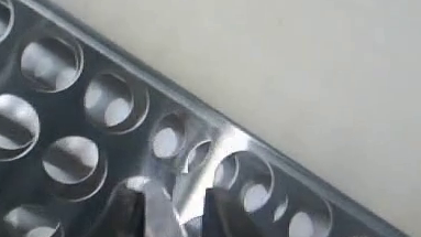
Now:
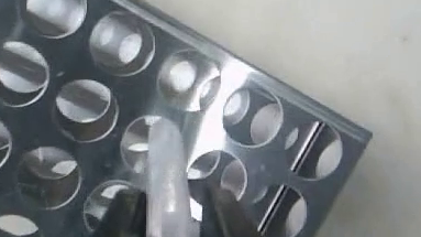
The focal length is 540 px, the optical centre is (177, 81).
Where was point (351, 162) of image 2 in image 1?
out of view
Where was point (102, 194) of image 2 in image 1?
out of view
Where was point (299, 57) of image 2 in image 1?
[364, 179]
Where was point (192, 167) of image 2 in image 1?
out of view
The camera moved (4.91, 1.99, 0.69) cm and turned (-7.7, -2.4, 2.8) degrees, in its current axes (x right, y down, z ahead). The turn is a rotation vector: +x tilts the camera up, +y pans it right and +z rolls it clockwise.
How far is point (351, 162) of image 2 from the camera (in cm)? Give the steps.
Same point in image 1: out of view, so can't triangulate
Depth by eye ~ 19.9 cm
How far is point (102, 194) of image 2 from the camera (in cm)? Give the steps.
Same point in image 1: out of view, so can't triangulate
Depth by eye ~ 18.9 cm
